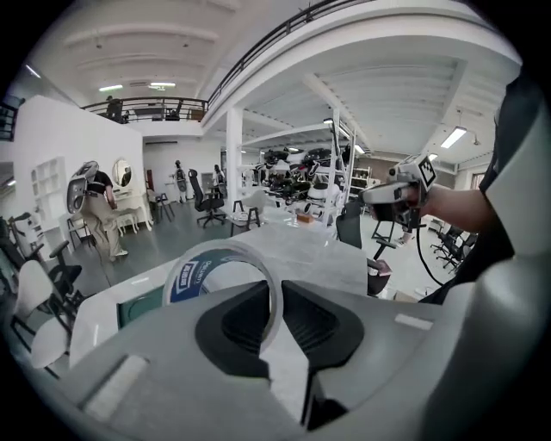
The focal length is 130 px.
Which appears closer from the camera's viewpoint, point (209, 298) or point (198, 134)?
point (209, 298)

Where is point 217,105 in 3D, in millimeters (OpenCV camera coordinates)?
(-1419, -2747, 2418)

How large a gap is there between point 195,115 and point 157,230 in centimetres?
443.5

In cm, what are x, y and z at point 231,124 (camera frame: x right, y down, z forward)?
(-91.1, -192.0, 224.9)

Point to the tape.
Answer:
(217, 274)

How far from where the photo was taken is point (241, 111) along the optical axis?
2.26 m

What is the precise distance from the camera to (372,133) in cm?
313.9

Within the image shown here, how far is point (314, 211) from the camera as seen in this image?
1.37 metres

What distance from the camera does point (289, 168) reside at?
140.9cm

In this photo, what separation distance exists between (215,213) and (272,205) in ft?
4.55

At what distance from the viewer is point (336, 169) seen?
113.4cm

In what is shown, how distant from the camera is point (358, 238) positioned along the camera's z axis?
59.08 inches

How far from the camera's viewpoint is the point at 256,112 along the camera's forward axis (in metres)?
2.94

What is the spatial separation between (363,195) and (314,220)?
6.447 ft

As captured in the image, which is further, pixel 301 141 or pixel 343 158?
pixel 301 141

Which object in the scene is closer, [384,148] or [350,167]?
[350,167]

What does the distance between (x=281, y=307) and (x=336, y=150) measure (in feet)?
4.34

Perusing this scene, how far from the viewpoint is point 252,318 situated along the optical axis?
0.07 meters
